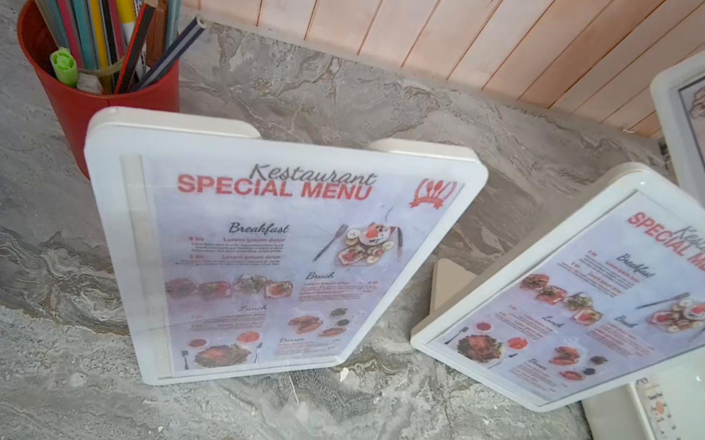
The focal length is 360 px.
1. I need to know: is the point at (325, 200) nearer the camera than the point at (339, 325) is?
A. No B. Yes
B. Yes
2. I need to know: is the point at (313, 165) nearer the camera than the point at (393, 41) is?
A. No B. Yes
B. Yes
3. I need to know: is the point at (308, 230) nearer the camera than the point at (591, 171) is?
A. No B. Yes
B. Yes
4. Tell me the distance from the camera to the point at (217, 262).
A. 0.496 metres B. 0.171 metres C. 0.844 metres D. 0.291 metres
B. 0.171 metres
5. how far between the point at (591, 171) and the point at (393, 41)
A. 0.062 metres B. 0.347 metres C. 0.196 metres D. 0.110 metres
B. 0.347 metres
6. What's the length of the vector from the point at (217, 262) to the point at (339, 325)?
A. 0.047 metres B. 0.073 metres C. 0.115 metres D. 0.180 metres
C. 0.115 metres
